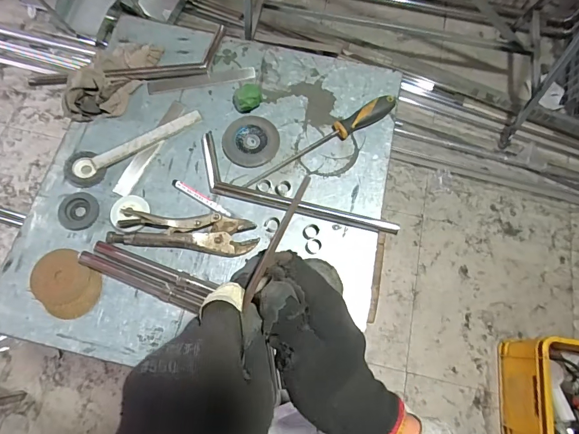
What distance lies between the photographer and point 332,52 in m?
1.798

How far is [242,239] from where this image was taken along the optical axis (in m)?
0.577

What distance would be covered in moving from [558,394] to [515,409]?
0.520 ft

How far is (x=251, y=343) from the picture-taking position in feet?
0.856

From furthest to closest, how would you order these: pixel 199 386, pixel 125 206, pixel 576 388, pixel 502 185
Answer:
pixel 502 185, pixel 576 388, pixel 125 206, pixel 199 386

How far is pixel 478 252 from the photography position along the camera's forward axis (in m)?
1.528

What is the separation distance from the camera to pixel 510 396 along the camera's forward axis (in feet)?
4.221

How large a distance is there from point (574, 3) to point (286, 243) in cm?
222.3

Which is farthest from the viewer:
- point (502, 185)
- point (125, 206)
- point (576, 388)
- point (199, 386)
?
point (502, 185)

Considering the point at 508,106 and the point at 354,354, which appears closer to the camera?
the point at 354,354

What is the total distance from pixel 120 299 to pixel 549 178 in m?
1.805

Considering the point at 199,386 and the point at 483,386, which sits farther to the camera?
the point at 483,386

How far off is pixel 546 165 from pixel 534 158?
0.061m

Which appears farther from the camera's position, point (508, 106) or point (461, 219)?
point (508, 106)

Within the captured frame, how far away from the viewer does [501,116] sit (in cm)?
175.0

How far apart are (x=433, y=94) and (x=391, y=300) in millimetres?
1004

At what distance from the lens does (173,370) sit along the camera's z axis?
0.224 metres

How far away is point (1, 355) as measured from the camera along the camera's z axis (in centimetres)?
135.0

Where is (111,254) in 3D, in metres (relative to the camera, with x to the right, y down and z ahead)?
(-0.265, 0.055, 0.553)

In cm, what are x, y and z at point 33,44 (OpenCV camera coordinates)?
(-125.7, -84.8, 182.6)

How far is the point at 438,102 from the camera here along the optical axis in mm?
1753

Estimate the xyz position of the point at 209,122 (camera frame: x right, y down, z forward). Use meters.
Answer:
(-0.141, -0.167, 0.654)

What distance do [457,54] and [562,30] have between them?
55.1cm
